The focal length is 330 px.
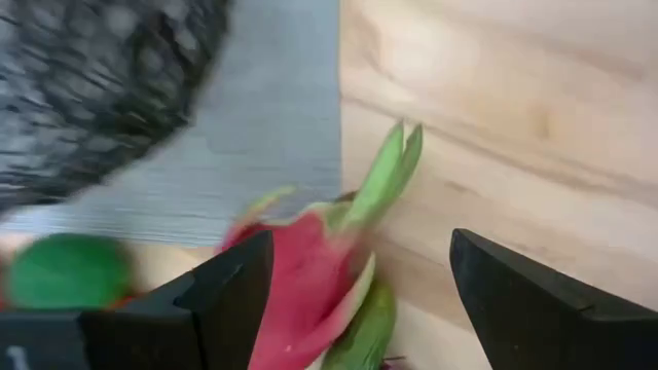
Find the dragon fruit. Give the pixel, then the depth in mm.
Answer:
(307, 278), 176 mm

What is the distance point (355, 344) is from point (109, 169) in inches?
9.26

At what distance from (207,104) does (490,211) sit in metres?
0.204

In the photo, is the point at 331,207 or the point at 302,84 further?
the point at 302,84

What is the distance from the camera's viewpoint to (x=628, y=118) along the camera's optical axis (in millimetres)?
176

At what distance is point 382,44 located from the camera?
206 mm

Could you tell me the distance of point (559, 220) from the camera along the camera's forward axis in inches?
7.45

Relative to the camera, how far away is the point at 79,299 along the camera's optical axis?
9.20 inches

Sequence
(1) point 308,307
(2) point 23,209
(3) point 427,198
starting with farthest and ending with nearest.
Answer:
(2) point 23,209, (3) point 427,198, (1) point 308,307

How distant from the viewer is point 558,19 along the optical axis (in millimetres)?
180

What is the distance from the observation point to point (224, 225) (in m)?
0.250

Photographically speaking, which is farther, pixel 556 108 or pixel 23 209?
pixel 23 209

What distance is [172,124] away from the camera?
0.251 m

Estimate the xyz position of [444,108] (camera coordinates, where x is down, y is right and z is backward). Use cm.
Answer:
(-4.7, 6.9, -20.0)

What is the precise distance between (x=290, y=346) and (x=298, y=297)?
0.085ft

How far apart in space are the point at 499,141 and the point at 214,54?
19.7 cm

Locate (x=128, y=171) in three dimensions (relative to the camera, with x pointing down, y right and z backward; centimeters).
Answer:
(-1.2, -16.3, -26.8)

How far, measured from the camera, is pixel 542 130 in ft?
0.616
